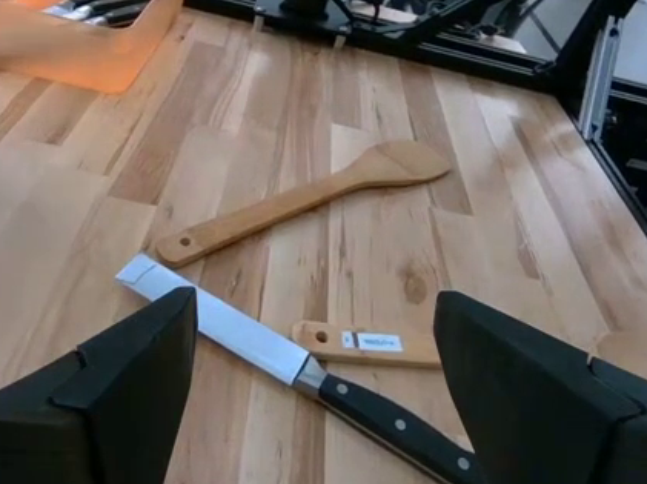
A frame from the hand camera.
Operator: From the camera, how far is the carried knife seen at 380,417 in centimeters?
Robot: 27.1 centimetres
Operator: How far apart sideways are the gripper tips and the white label seen at 375,343, and in what direction in centimeters?
Robot: Right by 5.3 centimetres
Operator: How far are the pincers' tips from the wooden utensil seen at 397,163 in centimeters?
Robot: 38.6 centimetres
Operator: In the gripper's own frame, what is the left/right and up/down move toward the carried knife seen at 380,417 in centimeters?
Robot: Right by 4.7 centimetres; down by 13.1 centimetres
Operator: depth from camera for the white label seen at 375,343
Answer in centimeters.
Robot: 31.6 centimetres
Operator: Before grasping, in my camera's picture, do I need to go up or down to point straight at the white label seen at 375,343?
Robot: Down
